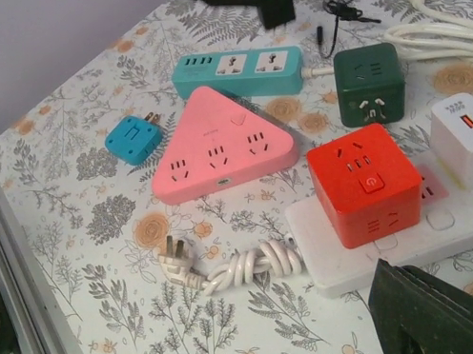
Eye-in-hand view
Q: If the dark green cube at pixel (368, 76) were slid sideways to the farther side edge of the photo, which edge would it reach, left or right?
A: left
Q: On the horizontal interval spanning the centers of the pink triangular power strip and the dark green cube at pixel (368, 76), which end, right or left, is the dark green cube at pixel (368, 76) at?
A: right
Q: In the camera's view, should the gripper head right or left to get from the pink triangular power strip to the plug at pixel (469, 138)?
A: right
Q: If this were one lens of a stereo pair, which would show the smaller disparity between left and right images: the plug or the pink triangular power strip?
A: the pink triangular power strip
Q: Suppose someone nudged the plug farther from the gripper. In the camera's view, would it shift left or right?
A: right
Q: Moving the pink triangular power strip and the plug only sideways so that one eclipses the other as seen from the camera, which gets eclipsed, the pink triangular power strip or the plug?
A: the pink triangular power strip
